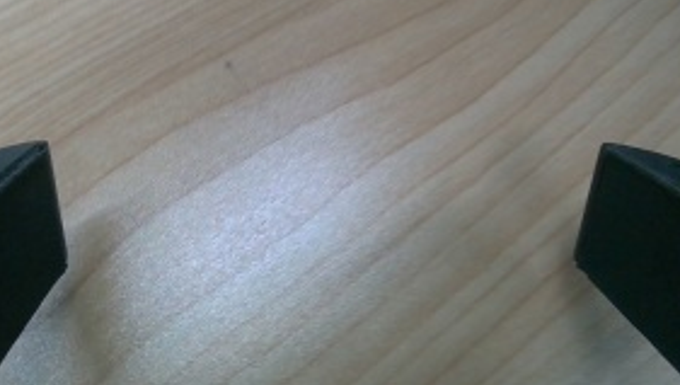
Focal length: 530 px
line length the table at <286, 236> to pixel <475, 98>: 54 mm
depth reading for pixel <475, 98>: 122 mm
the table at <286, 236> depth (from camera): 106 mm
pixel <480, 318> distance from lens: 105 mm
